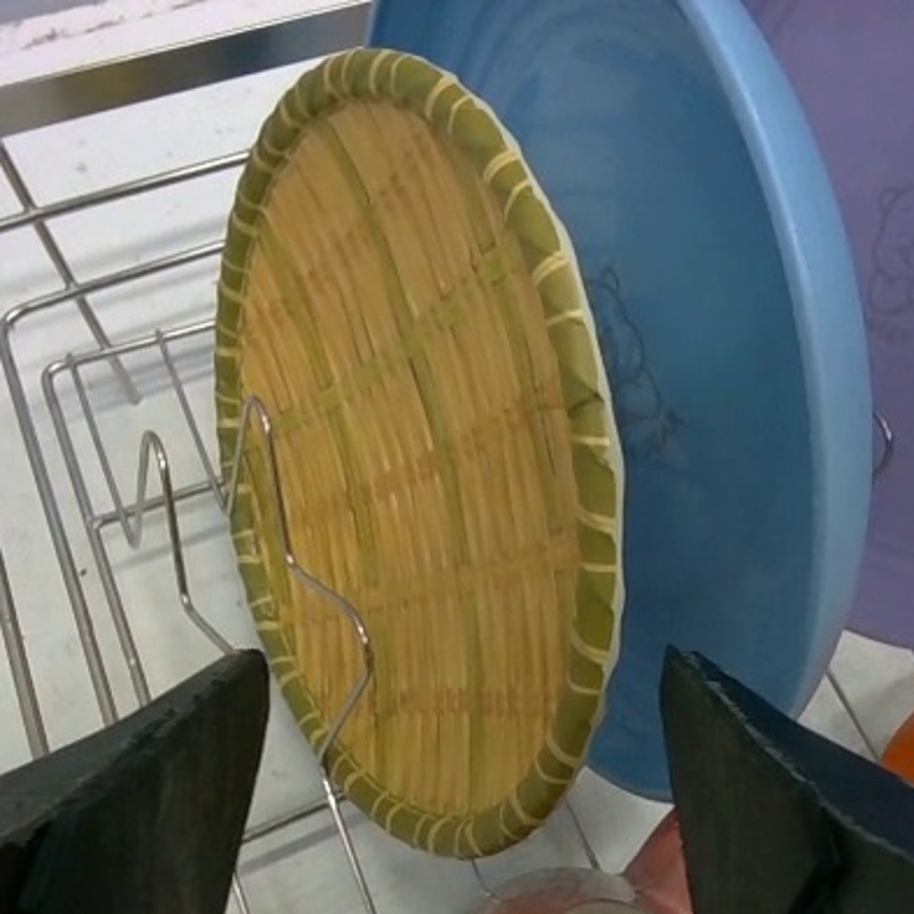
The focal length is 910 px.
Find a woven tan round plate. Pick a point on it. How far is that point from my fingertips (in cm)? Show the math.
Where the fingertips would meet: at (457, 715), depth ≈ 14.8 cm
Woven tan round plate: at (424, 466), depth ≈ 21.0 cm
Forward = object depth − fingertip depth = 21.0 − 14.8 = 6.2 cm
Right of the fingertips ≈ -1.1 cm
Down from the fingertips ≈ -4.7 cm
Total distance = √(forward² + right² + down²) = √(6.2² + (-1.1)² + (-4.7)²) = 7.9 cm
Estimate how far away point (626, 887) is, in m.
0.179
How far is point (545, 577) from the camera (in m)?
0.168
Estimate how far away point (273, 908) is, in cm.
26.2
